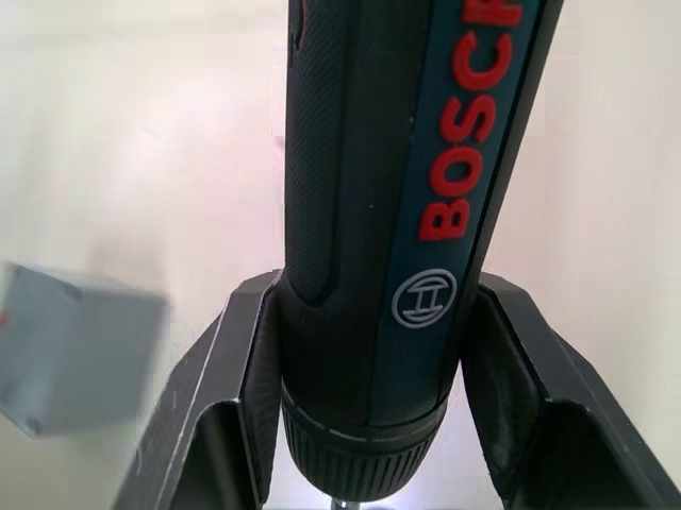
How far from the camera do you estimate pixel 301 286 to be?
0.07m

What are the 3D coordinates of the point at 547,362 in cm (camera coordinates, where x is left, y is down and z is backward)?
(-3.1, 1.7, -6.1)

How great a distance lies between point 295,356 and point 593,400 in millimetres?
47

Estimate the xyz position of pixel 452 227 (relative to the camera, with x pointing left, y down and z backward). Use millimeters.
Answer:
(-16, -3, -60)

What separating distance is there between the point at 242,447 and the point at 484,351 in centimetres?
4.3

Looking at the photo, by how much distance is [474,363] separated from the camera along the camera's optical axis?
3.02 inches

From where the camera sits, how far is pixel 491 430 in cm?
7.1

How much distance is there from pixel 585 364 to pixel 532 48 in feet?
0.15

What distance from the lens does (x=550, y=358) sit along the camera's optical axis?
0.06 metres

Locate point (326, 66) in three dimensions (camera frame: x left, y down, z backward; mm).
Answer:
(2, -25, -56)

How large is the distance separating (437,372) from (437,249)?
2.5 cm

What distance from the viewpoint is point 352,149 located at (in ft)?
0.19

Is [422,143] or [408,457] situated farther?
[408,457]

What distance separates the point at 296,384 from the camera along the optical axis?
7.6cm

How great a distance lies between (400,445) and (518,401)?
0.083 feet

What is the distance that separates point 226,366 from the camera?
0.06 m

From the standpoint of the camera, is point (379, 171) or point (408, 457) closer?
point (379, 171)

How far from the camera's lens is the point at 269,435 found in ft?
0.23

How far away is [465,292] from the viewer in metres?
0.07

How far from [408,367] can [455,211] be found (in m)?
0.03
